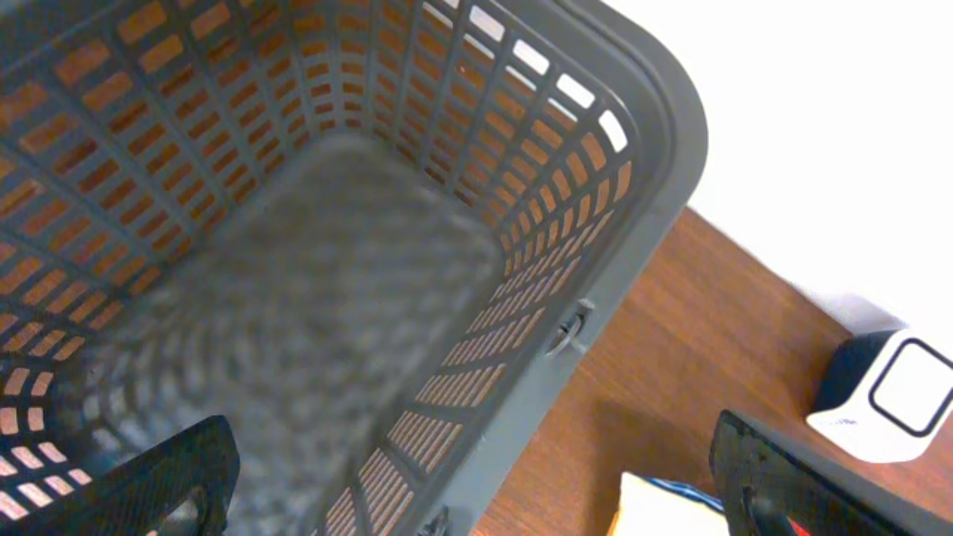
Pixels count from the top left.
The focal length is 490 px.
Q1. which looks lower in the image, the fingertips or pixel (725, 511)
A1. Pixel (725, 511)

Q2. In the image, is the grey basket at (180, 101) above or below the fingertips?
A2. Above

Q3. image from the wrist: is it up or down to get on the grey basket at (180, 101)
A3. Up

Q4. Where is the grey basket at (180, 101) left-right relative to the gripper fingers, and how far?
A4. 196 mm to the left

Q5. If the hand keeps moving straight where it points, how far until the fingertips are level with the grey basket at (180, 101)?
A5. 261 mm

